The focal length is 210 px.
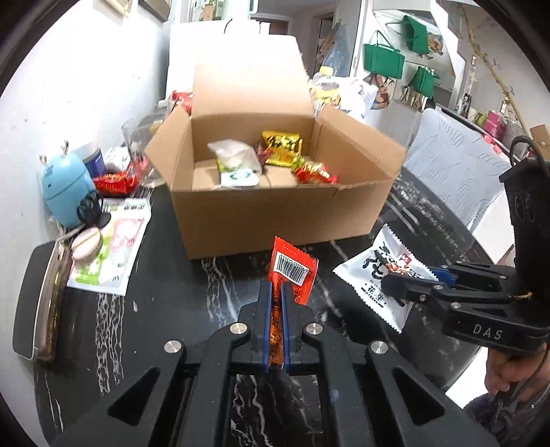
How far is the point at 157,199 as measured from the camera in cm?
27.8

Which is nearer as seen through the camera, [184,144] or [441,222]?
[184,144]

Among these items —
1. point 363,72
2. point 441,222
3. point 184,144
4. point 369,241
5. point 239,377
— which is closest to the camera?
point 239,377

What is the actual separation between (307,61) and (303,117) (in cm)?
319.6

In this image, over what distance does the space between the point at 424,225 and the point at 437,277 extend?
0.212m

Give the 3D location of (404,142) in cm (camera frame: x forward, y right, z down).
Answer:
(184.8, 143.7, -98.7)

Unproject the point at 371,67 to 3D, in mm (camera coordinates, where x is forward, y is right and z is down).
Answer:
(1374, 915, -1547)

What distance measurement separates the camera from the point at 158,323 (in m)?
0.158

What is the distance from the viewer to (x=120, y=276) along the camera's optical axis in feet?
0.593

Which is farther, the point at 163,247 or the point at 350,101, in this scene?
the point at 350,101

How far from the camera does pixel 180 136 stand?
0.739 feet

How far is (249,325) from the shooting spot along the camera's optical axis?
0.271 feet

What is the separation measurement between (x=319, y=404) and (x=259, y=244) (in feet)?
0.539

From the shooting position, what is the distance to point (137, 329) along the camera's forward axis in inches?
5.84

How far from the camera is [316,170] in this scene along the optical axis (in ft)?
0.995

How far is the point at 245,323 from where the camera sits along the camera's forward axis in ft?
0.273

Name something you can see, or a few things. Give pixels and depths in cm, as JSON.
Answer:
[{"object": "open cardboard box", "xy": [275, 209], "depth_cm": 18.6}, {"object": "red sachet", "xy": [292, 270], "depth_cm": 13.5}]

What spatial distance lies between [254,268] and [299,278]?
0.086 m
